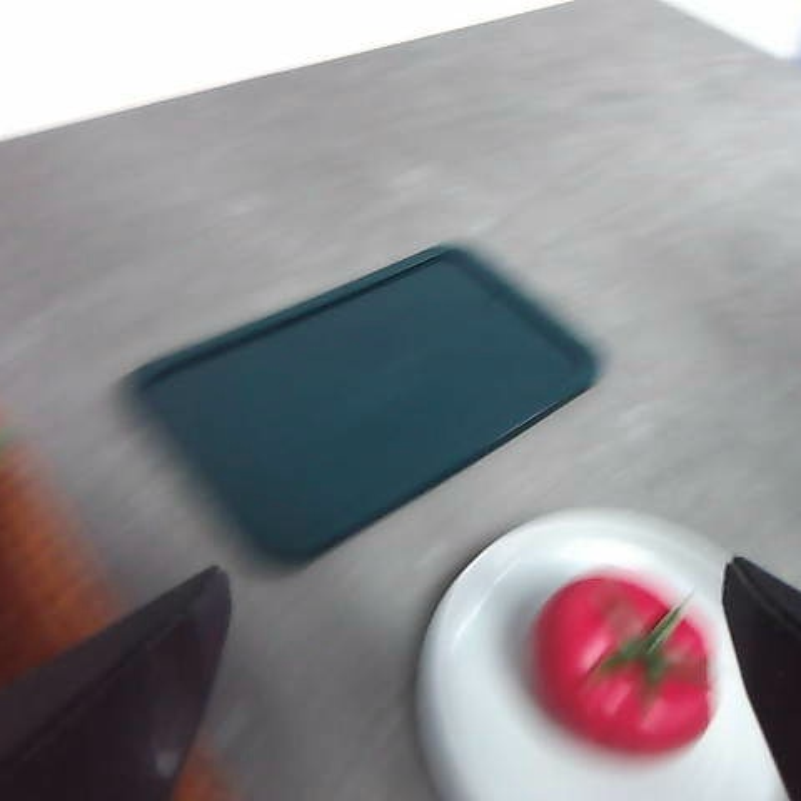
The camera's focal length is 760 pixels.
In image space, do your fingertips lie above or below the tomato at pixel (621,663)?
Above
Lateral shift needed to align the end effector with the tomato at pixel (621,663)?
Right 0.059 metres
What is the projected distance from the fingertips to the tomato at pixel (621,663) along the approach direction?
0.157 metres
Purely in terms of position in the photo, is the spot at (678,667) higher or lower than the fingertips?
Lower
